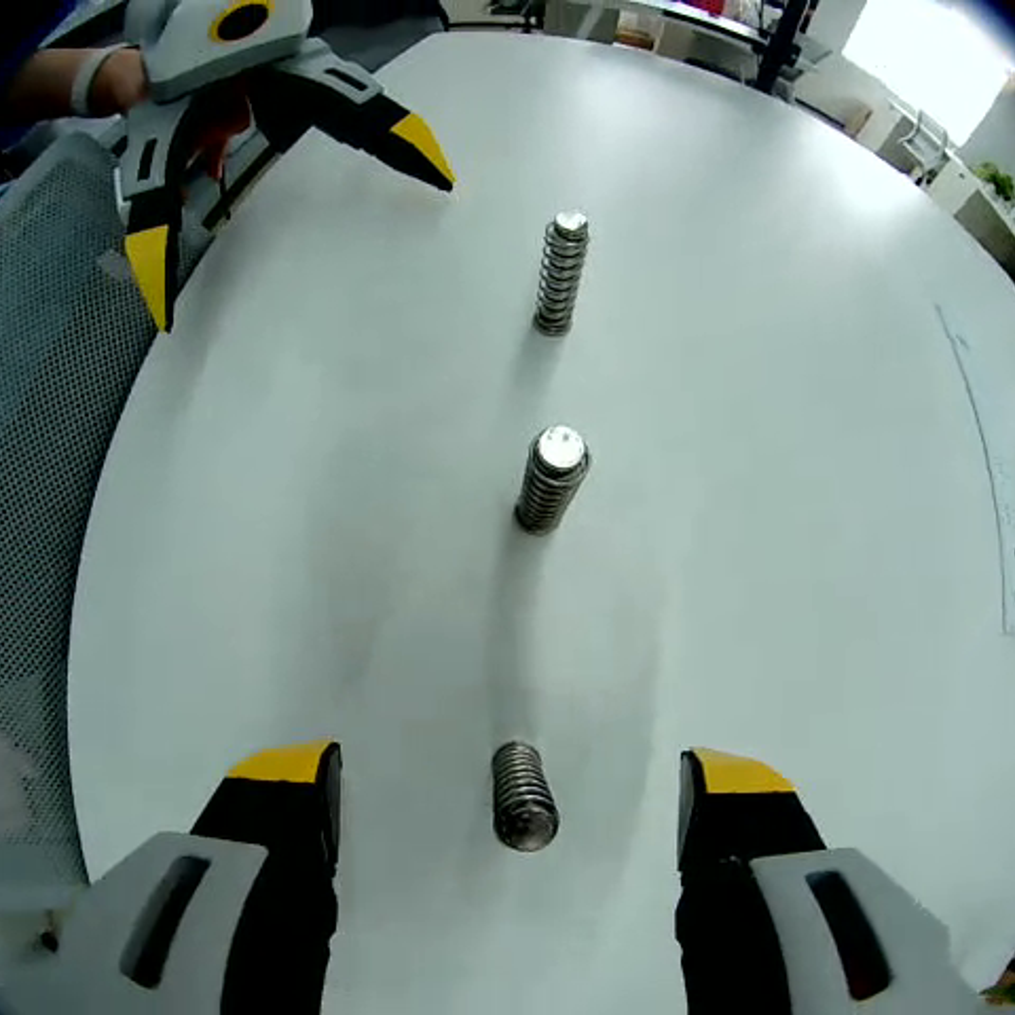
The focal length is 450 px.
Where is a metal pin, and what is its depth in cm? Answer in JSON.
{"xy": [559, 455], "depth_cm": 10.9}
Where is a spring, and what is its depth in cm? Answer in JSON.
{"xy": [569, 231], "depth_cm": 12.6}
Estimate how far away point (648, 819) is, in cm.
14.1
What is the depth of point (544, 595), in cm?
15.9
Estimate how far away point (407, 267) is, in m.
0.191
